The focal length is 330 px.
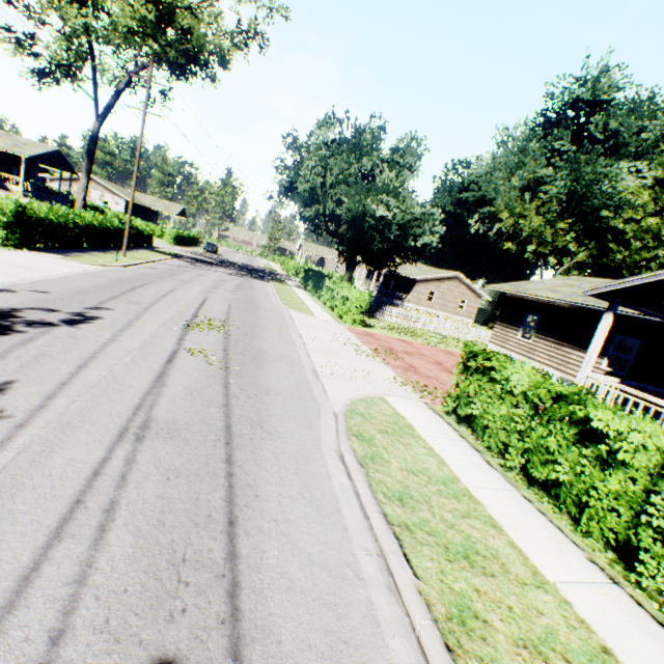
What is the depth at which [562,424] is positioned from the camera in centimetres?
604

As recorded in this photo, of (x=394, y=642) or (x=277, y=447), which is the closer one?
(x=394, y=642)

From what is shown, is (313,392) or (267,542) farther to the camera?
(313,392)

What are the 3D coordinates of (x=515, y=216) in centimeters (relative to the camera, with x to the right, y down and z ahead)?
(2558, -1616, 4638)

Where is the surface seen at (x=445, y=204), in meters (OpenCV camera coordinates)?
(18.77, -20.99, 54.84)

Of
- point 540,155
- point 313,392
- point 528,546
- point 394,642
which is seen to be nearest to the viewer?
point 394,642

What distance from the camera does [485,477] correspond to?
6.26m

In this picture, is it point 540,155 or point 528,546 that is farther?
point 540,155

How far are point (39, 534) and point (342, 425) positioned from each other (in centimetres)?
468

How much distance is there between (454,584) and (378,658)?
4.18ft

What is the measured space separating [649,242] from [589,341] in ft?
87.4

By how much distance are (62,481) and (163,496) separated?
1092mm

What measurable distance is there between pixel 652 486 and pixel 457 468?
2.75 meters

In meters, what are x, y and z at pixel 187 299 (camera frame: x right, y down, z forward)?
(-6.46, -1.46, 14.82)

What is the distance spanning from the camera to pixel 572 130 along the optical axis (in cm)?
4706

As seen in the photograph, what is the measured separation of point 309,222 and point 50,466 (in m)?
21.6

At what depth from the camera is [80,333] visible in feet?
25.9

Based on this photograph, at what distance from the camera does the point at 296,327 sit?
49.8 ft

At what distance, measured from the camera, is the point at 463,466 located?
6.46m

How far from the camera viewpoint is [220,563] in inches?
131

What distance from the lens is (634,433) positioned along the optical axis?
16.4 feet

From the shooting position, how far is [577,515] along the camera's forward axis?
5.90 metres

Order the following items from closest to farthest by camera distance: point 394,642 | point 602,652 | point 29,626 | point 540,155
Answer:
point 29,626 < point 394,642 < point 602,652 < point 540,155
